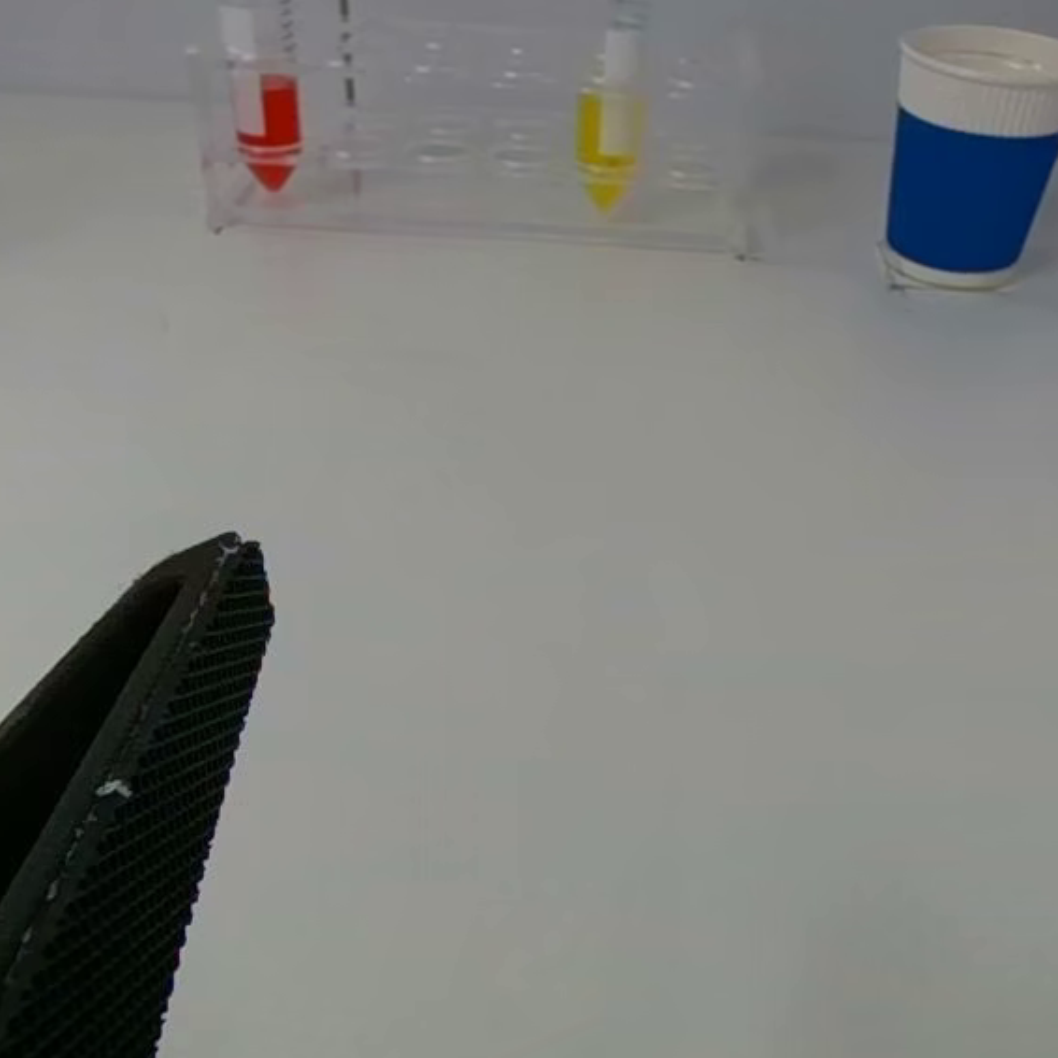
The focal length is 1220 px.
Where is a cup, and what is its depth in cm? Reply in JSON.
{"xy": [993, 79], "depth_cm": 45.8}
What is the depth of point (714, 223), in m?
0.55
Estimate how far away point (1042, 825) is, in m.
0.28
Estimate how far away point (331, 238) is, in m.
0.53
